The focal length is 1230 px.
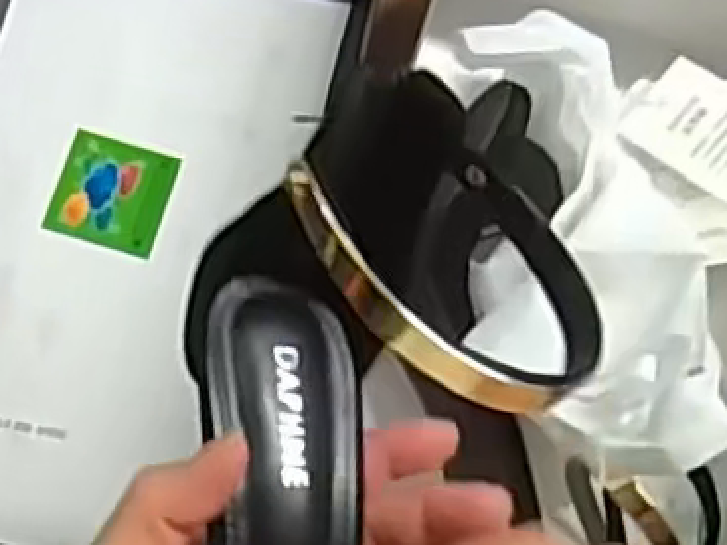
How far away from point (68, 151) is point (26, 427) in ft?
0.407

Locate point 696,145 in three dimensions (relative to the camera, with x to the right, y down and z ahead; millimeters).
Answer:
(135, -53, 518)

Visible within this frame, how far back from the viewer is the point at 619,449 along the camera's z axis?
0.456 metres

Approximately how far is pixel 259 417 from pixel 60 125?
9.60 inches

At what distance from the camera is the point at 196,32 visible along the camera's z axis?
552 mm

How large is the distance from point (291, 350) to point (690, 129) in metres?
0.242

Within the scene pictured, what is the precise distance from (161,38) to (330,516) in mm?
283

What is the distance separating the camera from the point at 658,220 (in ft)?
1.493

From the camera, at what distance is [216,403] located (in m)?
0.338

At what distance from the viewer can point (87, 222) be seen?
535 millimetres

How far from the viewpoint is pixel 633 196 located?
1.529ft

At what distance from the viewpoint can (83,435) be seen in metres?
0.512

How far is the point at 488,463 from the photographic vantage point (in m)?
0.467

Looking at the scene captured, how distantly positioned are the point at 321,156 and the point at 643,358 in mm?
178

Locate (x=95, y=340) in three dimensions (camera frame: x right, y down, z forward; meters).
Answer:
(-0.116, 0.030, 0.524)

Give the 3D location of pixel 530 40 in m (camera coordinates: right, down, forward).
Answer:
(0.063, -0.089, 0.476)

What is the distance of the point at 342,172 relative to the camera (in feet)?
1.008
